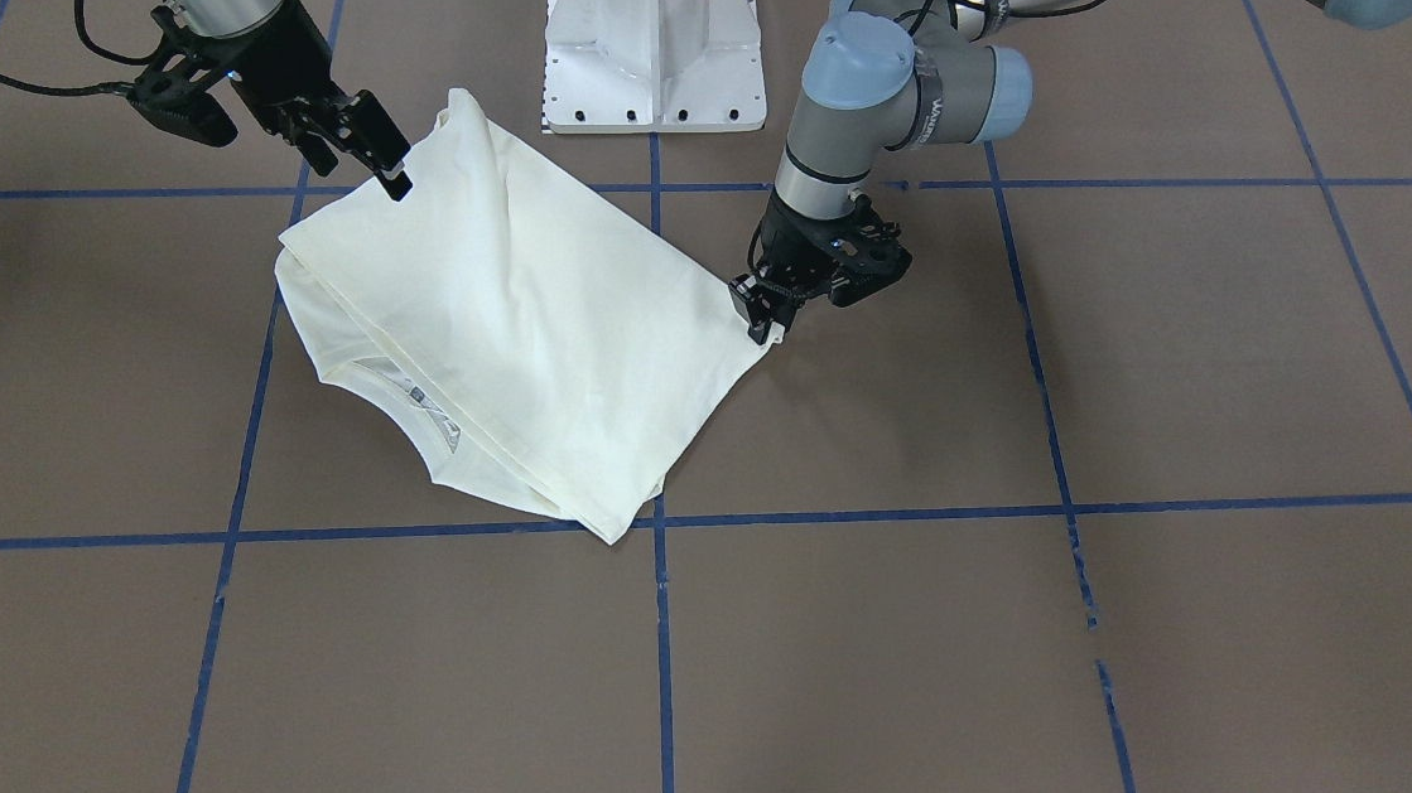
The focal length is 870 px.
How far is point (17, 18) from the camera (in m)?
1.063
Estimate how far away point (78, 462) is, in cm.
83.6
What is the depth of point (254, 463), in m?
0.844
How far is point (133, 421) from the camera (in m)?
0.851
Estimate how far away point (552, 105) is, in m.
1.027
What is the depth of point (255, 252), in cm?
93.8
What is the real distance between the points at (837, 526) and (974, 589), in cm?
14.0
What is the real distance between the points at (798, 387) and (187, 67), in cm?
58.0
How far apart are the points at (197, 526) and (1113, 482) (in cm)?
88.8
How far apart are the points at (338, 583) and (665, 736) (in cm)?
32.9
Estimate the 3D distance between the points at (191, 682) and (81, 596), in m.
0.136
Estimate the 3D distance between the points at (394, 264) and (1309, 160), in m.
1.090
